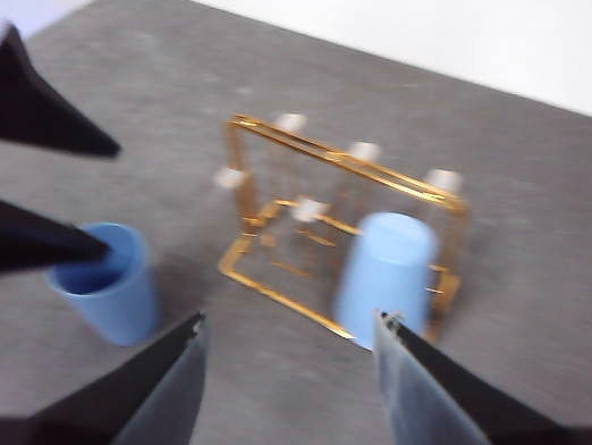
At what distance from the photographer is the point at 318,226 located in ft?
1.979

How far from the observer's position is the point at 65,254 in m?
0.236

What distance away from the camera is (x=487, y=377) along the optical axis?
0.475 meters

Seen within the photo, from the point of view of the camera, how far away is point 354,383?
1.559 ft

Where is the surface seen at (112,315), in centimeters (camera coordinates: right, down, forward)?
(-16.2, 8.2, 45.4)

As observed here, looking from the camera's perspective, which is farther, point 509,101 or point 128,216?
point 509,101

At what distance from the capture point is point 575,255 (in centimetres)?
56.6

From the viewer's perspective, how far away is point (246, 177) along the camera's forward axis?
46.2 centimetres

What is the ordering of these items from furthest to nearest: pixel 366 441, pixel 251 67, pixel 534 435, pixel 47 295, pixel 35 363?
pixel 251 67, pixel 47 295, pixel 35 363, pixel 366 441, pixel 534 435

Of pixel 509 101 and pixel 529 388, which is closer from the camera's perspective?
pixel 529 388

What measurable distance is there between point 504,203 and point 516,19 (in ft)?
0.900

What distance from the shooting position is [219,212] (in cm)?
62.1

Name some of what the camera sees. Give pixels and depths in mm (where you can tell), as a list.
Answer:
- rack [338,218]: 611 mm
- upright cup [110,280]

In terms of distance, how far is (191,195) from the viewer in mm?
640

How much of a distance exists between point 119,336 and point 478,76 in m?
0.635

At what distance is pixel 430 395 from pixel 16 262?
7.55 inches

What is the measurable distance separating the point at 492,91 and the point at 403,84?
0.438 ft

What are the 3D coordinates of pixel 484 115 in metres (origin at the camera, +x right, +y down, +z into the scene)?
(0.271, -0.154, 0.735)
